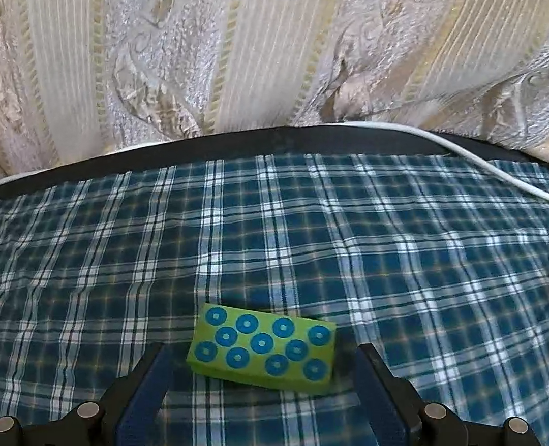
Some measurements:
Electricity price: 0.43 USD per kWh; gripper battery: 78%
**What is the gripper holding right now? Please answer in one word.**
Nothing

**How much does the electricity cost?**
0.43 USD per kWh

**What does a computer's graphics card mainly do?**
It renders images for the display

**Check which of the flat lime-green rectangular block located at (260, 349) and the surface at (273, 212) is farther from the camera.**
the surface at (273, 212)

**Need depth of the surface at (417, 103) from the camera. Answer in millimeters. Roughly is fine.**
approx. 257 millimeters

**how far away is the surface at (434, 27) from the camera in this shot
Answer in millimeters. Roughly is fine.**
approx. 191 millimeters

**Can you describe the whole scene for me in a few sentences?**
A lime-green rectangular block covered in blue ring-like circles rests on a dark blue and white plaid cloth. Two dark gripper fingers reach in from the bottom, one on each side of the block. Behind the cloth there is a black edge, a white cable and a pale, shiny patterned fabric.

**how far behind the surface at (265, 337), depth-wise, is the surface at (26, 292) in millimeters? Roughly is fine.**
approx. 28 millimeters

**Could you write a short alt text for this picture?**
A lime-green block with blue circles lies on a dark plaid cloth between two gripper fingers.

